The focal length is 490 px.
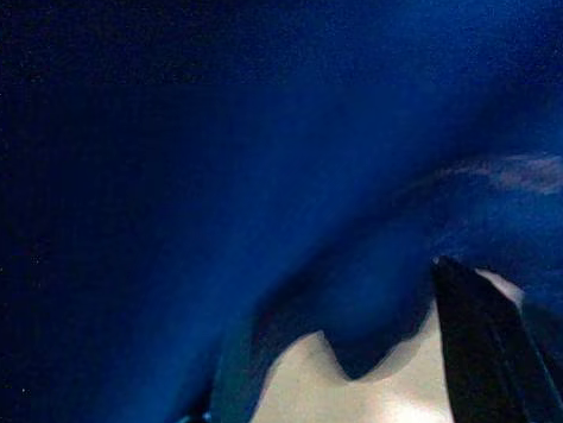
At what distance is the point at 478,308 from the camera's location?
0.08 meters

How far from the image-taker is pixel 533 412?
69 mm

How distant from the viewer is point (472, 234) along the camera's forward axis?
10.7cm

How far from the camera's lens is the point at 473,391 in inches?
3.14

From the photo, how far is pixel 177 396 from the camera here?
2.84 inches

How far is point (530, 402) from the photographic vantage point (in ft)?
0.23

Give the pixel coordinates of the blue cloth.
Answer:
(255, 146)

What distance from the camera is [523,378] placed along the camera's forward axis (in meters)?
0.07

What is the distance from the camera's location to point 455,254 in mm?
107
